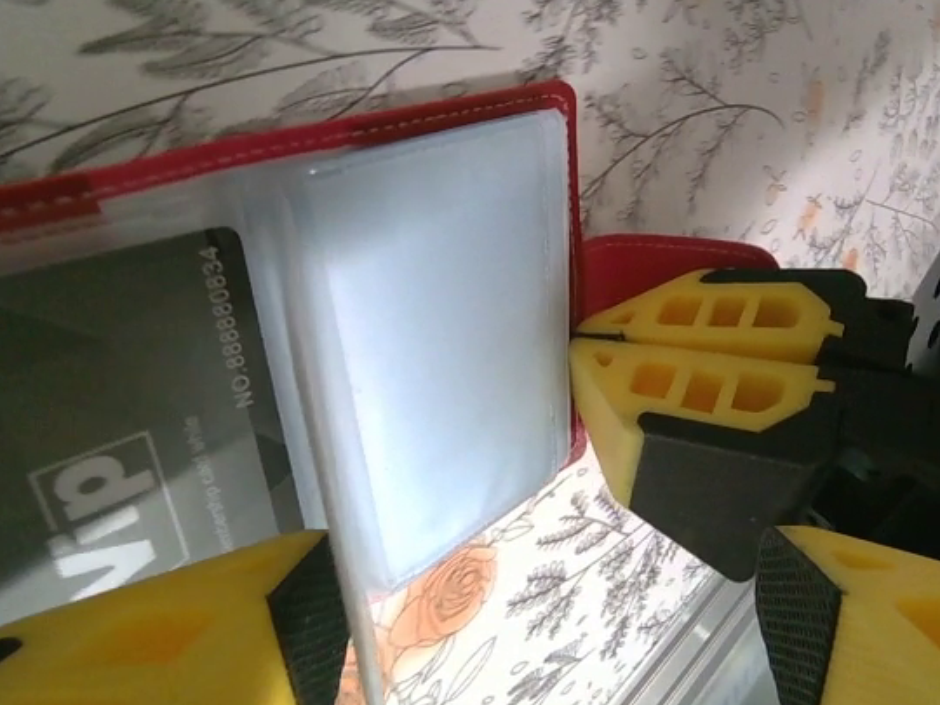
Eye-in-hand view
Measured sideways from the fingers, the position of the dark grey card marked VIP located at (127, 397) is 64 millimetres to the left.
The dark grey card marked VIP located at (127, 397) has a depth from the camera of 101 millimetres.
